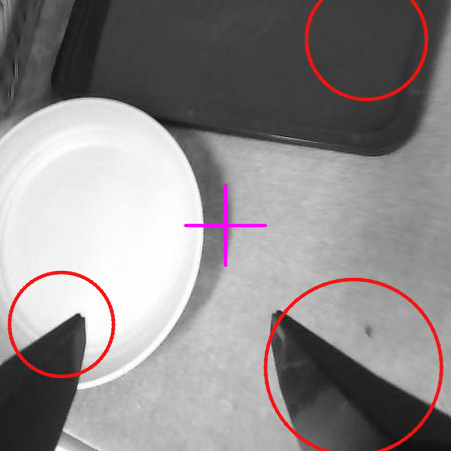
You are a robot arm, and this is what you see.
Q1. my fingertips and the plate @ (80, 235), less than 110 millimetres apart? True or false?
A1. false

